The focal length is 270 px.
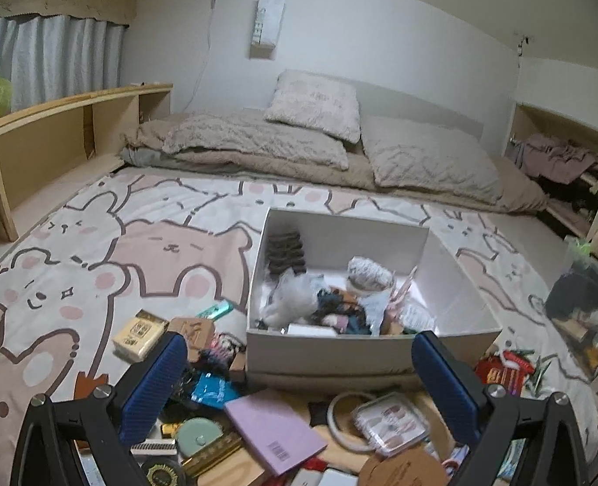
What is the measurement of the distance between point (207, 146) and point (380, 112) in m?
0.89

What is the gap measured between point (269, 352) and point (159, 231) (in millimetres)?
439

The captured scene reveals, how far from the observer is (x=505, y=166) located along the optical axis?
1.14 meters

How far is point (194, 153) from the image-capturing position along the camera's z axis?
2.781 ft

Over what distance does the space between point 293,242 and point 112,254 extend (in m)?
0.36

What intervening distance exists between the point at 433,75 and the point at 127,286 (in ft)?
5.11

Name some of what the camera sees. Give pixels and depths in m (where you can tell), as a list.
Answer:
- barcode (280, 452): 0.191 m
- round mint-green compact (199, 435): 0.208 m
- long pale wooden shelf (50, 141)
- open white rectangular cardboard box (370, 352): 0.248 m
- dark ridged hair clip (284, 254): 0.448 m
- yellow wrapped packet (140, 334): 0.292 m

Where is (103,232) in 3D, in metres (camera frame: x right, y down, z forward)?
(-0.444, -0.030, 0.493)

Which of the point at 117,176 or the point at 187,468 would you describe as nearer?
the point at 187,468

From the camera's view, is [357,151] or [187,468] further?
[357,151]

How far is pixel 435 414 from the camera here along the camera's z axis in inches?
9.21

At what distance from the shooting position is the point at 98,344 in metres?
0.28

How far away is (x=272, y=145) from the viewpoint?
0.91m

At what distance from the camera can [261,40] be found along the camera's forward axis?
3.060ft

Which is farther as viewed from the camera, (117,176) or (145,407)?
(117,176)

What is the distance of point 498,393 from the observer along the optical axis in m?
0.06

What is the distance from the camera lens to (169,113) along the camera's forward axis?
1.16m

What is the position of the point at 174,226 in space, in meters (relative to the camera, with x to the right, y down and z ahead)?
(-0.289, -0.040, 0.577)
